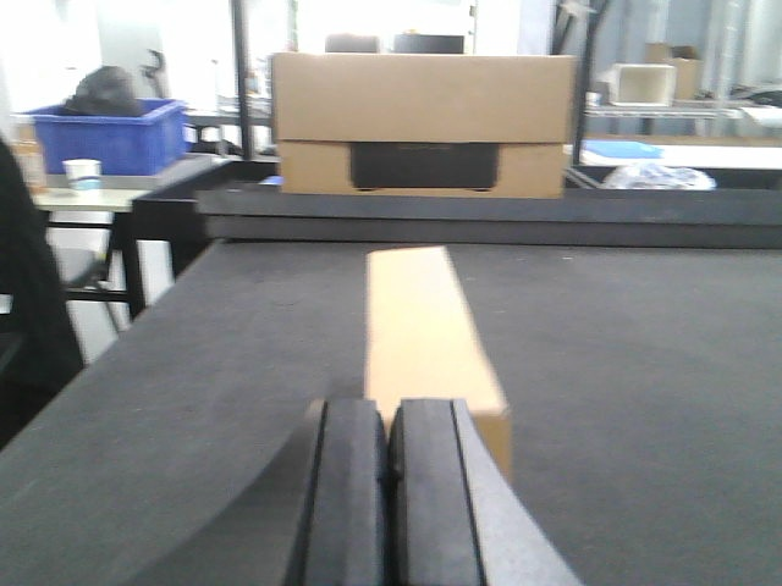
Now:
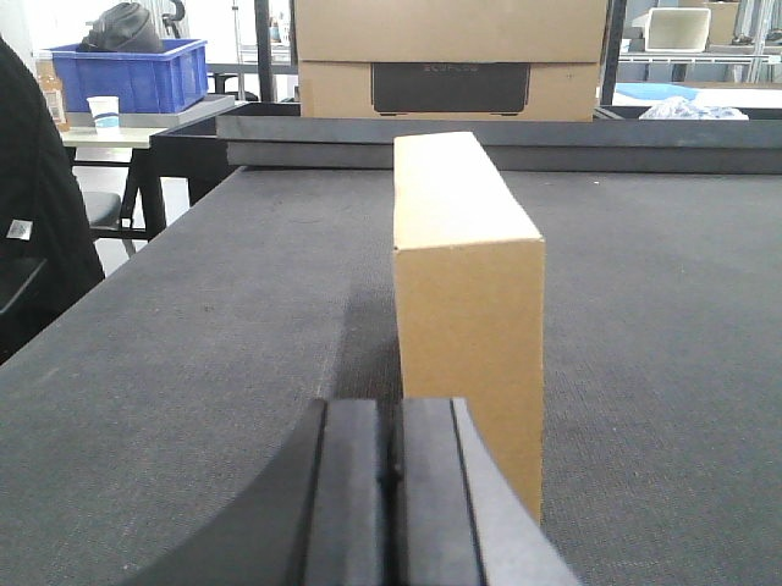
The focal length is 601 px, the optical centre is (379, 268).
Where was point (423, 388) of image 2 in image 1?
hidden
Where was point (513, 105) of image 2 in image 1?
[486, 181]
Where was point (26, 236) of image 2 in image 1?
[6, 309]
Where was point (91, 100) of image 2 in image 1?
[70, 163]
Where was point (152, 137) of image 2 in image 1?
[132, 201]
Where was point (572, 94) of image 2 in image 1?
[542, 171]
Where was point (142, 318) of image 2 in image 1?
[120, 420]
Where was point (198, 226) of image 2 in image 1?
[178, 309]
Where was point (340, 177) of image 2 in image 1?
[319, 251]
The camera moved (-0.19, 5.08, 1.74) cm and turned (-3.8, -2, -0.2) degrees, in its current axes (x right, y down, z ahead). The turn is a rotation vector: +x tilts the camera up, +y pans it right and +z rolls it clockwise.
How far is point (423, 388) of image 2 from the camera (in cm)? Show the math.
Match in image 1: hidden, so can't triangulate
Depth: about 23.6 cm
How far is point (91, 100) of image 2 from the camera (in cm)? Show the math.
Match in image 1: (70, 163)
Lens distortion: small
Corrected for the turn = (70, 163) rotated by (3.8, 2, 0.2) degrees = (92, 123)
Disparity in y = 123 - 100 = 23 px
Pixels from centre = 123 - 268 = -145 px
Depth = (focal length * move down - pixels from centre * move ahead) / disparity = (601 * 5.08 - (-145) * 1.74) / 23 = (3053.08 - (-252.3)) / 23 = 3305.38 / 23 = 143.7 cm
